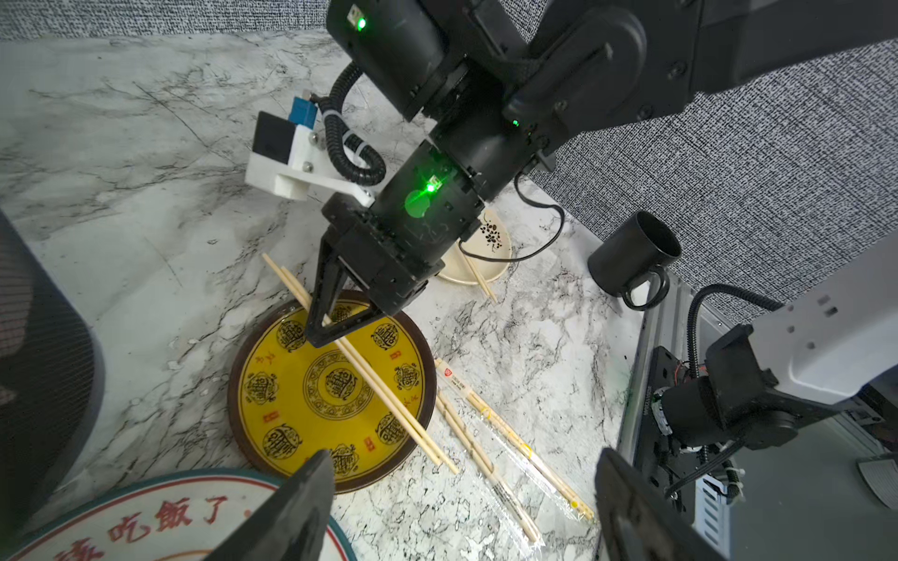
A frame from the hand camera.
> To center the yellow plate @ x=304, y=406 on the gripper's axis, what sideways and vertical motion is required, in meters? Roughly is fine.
Shift 0.11 m to the left and 0.09 m down.
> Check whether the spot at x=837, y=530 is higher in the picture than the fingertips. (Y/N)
N.
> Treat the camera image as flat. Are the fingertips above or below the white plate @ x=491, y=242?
The fingertips appear below the white plate @ x=491, y=242 in the camera image.
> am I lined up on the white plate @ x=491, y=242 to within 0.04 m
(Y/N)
N.
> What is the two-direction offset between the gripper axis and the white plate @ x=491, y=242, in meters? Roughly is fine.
Aligning the claw with the white plate @ x=491, y=242 in the gripper's own frame takes 0.04 m to the right and 0.05 m down.
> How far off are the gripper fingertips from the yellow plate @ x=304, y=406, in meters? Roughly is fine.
0.18 m away.
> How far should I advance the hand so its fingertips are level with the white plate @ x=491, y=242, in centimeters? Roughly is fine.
About 33 cm along the axis.
